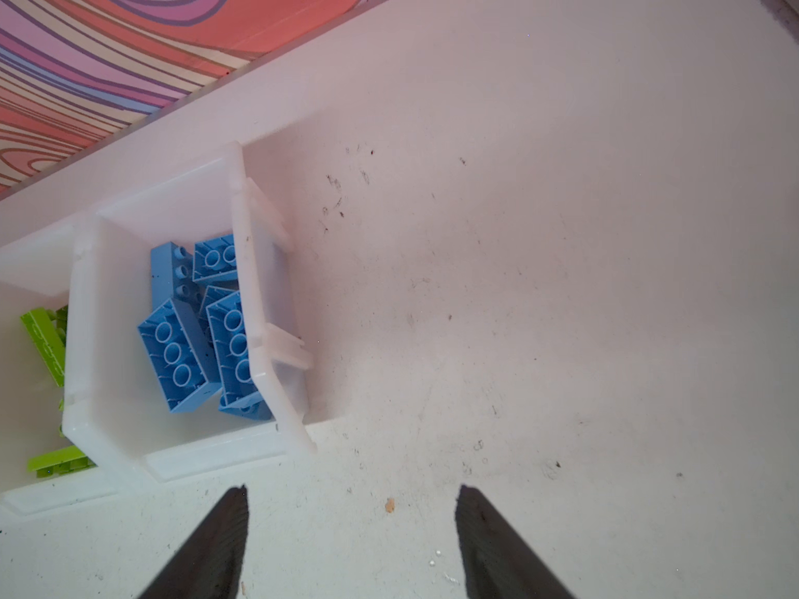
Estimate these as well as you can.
If you push the studs-up lime brick at 68,460 toward the centre of the photo, on which side of it are you, left or right?
Left
Would tapping the blue brick at 182,356 from the right move it closer to the middle of the image?
No
